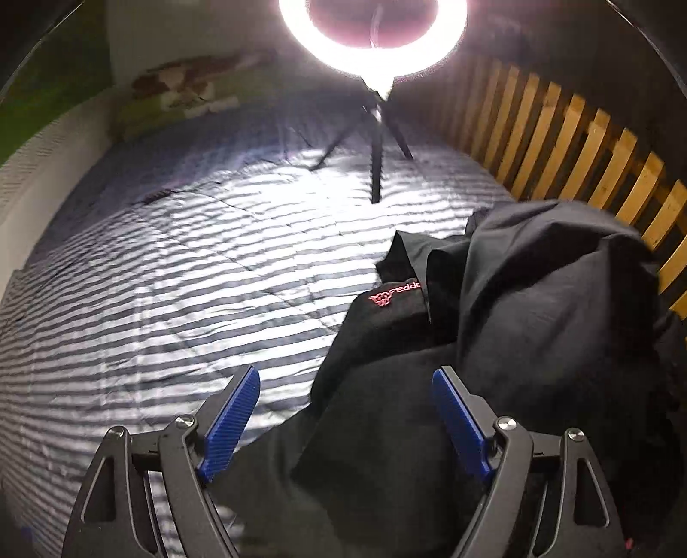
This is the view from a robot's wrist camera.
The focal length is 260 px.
The distance from the camera to point 148,326 is 10 in.
As far as I can tell, point 225,104 is 34 in from the camera.
Point 179,239 sits 13 in from the camera.
